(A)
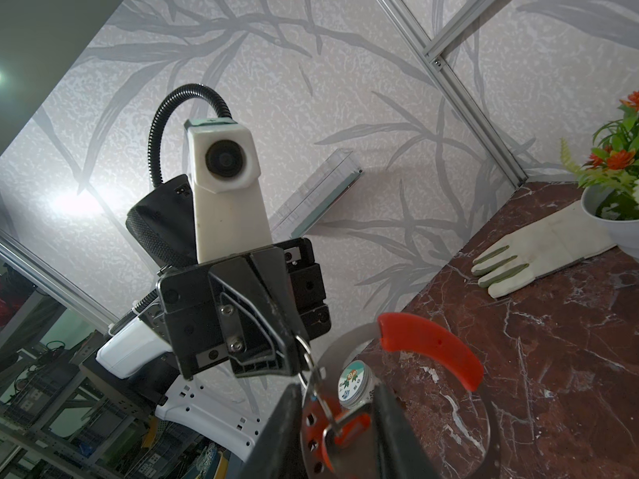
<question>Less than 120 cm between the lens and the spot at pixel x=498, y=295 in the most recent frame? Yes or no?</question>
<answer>Yes.</answer>
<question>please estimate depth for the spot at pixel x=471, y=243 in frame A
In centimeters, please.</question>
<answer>I'd say 67.1 cm.</answer>
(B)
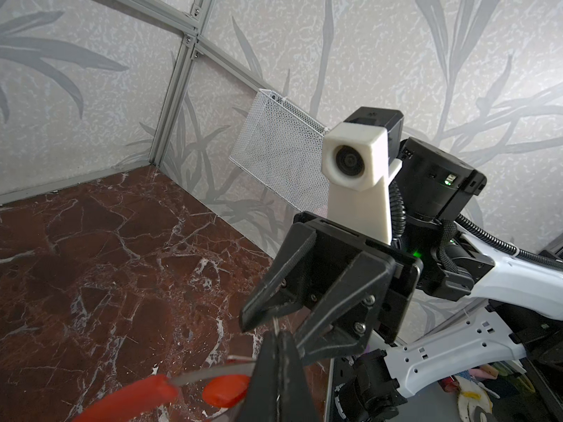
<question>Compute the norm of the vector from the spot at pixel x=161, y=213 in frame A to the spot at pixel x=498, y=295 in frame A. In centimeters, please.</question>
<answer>About 54.4 cm apart.</answer>
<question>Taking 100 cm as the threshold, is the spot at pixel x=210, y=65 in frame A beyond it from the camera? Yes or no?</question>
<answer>No.</answer>
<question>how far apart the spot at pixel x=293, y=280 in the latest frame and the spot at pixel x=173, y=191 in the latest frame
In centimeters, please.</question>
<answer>About 62.7 cm apart.</answer>
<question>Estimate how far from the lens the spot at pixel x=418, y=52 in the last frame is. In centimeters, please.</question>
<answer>The depth is 52.6 cm.</answer>
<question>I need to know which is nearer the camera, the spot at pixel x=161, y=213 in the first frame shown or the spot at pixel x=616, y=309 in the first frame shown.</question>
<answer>The nearer one is the spot at pixel x=161, y=213 in the first frame shown.</answer>
